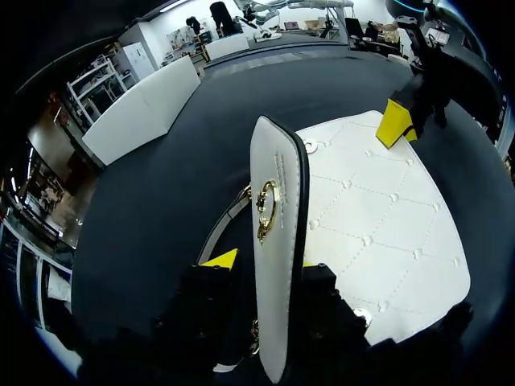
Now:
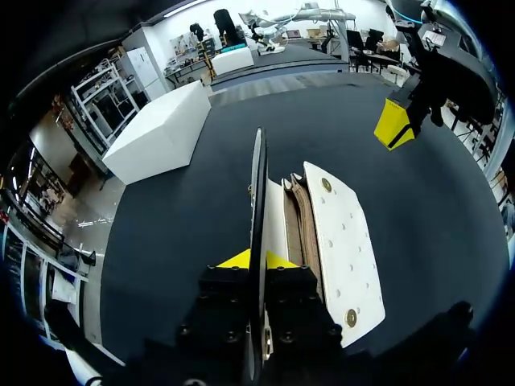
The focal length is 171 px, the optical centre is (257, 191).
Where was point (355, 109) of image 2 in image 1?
[357, 75]
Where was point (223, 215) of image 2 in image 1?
[195, 180]
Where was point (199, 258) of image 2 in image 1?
[161, 236]
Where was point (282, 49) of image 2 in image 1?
[278, 35]
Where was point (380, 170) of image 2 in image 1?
hidden
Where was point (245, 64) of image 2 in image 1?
[240, 49]
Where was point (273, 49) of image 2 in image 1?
[269, 35]
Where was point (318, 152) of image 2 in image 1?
[317, 107]
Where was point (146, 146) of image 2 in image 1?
[123, 116]
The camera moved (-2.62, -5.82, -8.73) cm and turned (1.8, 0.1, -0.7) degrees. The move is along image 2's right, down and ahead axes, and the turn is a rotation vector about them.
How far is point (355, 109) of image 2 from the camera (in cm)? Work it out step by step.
In image 1: (357, 75)
Lens distortion: too large to triangulate
Depth ≈ 45.8 cm
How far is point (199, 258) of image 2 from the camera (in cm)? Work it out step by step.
In image 1: (161, 236)
Lens distortion: too large to triangulate
Depth ≈ 28.8 cm
